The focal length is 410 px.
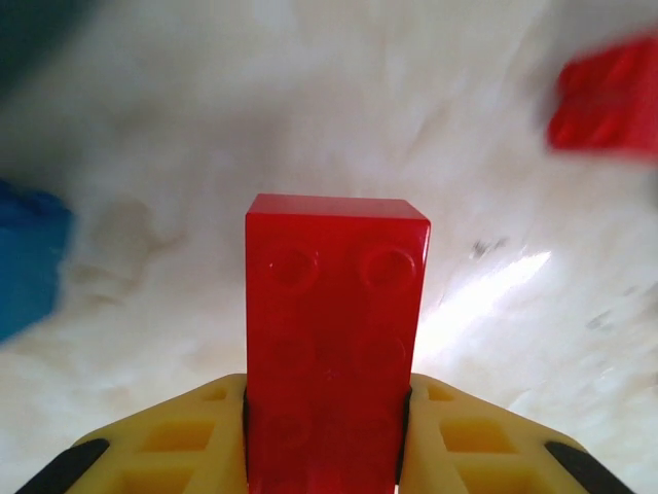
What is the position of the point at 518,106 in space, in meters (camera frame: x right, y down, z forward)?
(0.065, -0.048, 0.133)

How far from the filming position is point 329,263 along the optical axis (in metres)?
0.069

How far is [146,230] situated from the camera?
0.139m

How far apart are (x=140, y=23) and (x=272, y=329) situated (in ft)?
0.363

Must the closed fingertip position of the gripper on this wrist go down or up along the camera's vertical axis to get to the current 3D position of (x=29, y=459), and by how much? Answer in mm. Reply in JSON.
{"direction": "down", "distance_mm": 48}

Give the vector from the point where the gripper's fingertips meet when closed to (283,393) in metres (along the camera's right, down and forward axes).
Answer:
(-0.008, -0.008, -0.019)

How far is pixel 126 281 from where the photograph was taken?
14.3cm

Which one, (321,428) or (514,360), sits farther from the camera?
(514,360)

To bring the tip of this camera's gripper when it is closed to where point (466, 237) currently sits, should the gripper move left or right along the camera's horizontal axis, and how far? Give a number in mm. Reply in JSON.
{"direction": "right", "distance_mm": 50}

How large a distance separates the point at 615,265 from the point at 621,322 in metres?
0.023

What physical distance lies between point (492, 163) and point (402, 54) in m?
0.047

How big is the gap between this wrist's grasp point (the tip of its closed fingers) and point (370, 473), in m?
0.020

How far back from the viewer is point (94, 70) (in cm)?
12.7

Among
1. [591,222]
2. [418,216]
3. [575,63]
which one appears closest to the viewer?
[418,216]

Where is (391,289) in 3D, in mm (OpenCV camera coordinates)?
(12, 7, 71)

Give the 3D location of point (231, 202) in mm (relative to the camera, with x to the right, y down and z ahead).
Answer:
(-31, -16, 138)

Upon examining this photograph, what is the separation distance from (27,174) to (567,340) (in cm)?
20.1

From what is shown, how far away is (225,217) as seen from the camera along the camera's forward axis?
5.46 inches

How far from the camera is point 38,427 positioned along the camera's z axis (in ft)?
0.506

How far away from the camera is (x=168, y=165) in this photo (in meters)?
0.134

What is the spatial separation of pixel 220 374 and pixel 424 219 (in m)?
0.112

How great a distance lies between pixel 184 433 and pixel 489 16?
0.143m

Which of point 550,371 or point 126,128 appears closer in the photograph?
point 126,128

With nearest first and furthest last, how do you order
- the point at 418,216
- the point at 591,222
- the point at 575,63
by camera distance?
the point at 418,216, the point at 575,63, the point at 591,222

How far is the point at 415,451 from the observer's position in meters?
0.063

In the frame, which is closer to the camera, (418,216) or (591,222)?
(418,216)

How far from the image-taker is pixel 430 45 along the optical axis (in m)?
0.128
